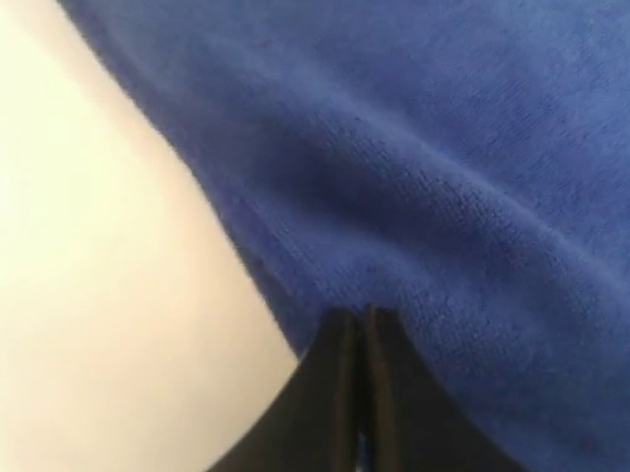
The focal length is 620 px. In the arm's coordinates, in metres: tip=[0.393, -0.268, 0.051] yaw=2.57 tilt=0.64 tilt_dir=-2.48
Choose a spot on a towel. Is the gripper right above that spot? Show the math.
Towel: pixel (517, 104)
Going straight down, the gripper lands at: (358, 354)
Error right in the picture ≈ 0.041 m
Error up in the picture ≈ 0.057 m
Picture right, in the arm's axes = (cos(yaw), sin(yaw)) = (cos(2.57), sin(2.57)) = (-0.841, 0.541)
Picture up, in the arm's axes = (-sin(yaw), cos(yaw)) = (-0.541, -0.841)
Move = error right × picture right + error up × picture up = 0.041 × (-0.841, 0.541) + 0.057 × (-0.541, -0.841) = (-0.065, -0.026) m
New position = tip + move = (0.393, -0.268) + (-0.065, -0.026) = (0.328, -0.294) m
Length of the move = √((-0.065)² + (-0.026)²) = 0.070 m
Lined up (within 0.02 m)? 0.070 ≥ 0.02, so no
